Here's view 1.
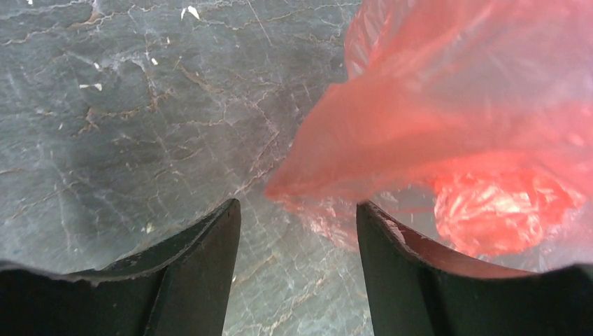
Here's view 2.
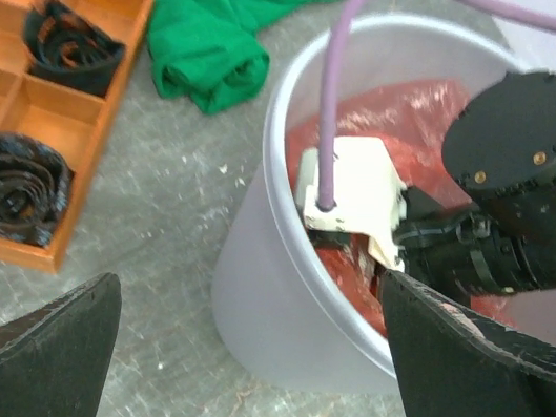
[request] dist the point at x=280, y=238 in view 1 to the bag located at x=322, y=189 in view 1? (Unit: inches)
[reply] 2.4 in.
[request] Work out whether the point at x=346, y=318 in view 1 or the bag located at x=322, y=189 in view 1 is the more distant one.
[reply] The point at x=346, y=318 in view 1.
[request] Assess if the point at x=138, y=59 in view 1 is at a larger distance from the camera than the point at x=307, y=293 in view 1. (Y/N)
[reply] N.
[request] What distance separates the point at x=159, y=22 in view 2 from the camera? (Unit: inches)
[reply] 20.4 in.
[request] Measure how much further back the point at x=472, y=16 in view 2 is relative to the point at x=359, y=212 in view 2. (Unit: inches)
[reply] 23.7 in.
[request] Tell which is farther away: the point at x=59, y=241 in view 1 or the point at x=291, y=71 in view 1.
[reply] The point at x=291, y=71 in view 1.
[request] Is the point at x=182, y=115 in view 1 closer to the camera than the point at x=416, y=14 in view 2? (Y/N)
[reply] Y.
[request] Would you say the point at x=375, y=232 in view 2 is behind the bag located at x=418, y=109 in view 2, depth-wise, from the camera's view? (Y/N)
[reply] N.
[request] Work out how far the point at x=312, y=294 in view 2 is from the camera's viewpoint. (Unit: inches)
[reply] 8.3 in.
